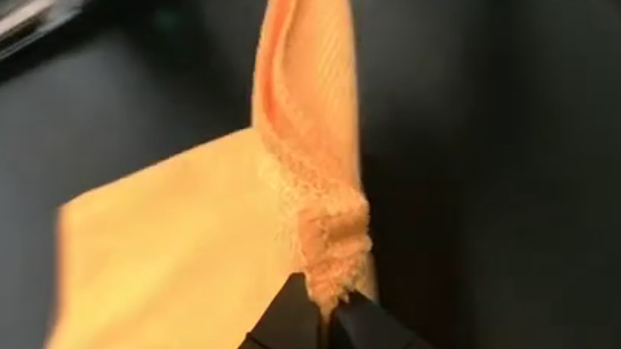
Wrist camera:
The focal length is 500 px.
which is deeper the point at [455, 283] or the point at [76, 99]
Options: the point at [455, 283] | the point at [76, 99]
Answer: the point at [76, 99]
Camera distance of the point at [618, 68]?
Options: 17 centimetres | 35 centimetres | 24 centimetres | 50 centimetres
Answer: 24 centimetres
Give me the depth of the point at [414, 286].
Options: 21 centimetres | 12 centimetres
Answer: 21 centimetres
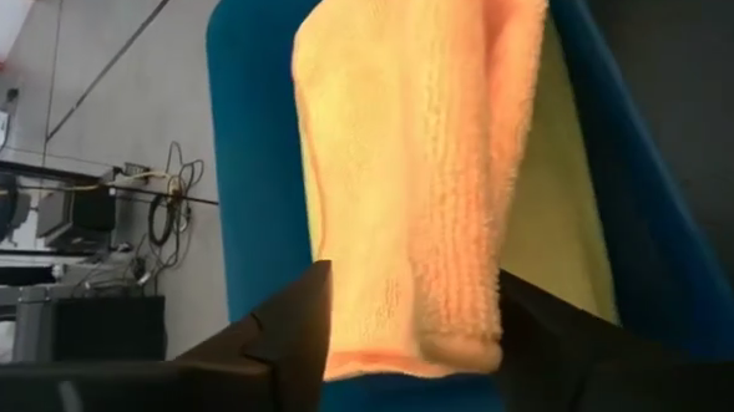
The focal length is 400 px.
which is deeper the point at [136, 283] or the point at [475, 361]
Options: the point at [136, 283] | the point at [475, 361]
Answer: the point at [136, 283]
Camera distance of the point at [196, 92]?
Options: 61 centimetres | 224 centimetres | 431 centimetres | 117 centimetres
Answer: 224 centimetres
Give me the depth of the point at [295, 306].
Options: 4 centimetres | 5 centimetres | 8 centimetres
Answer: 8 centimetres
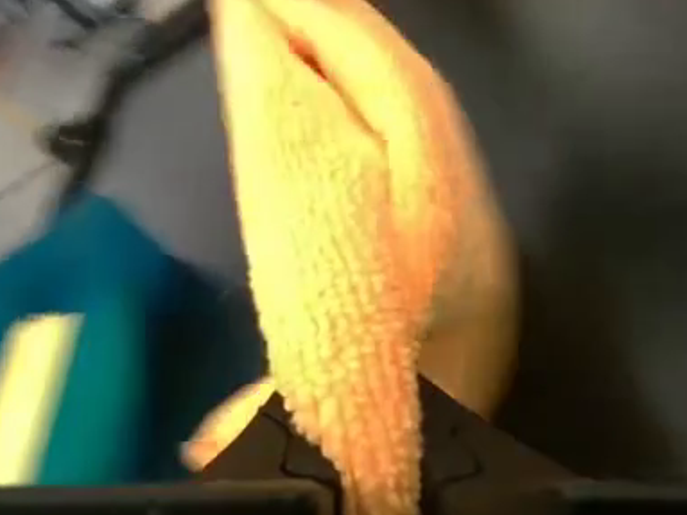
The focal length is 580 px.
which is deeper the point at [515, 218] or the point at [9, 26]
Options: the point at [9, 26] | the point at [515, 218]
Answer: the point at [9, 26]
Camera distance of the point at [452, 465]?
Options: 3 centimetres | 6 centimetres
Answer: 6 centimetres
Give me the depth of the point at [513, 230].
Options: 25 centimetres | 48 centimetres
Answer: 25 centimetres
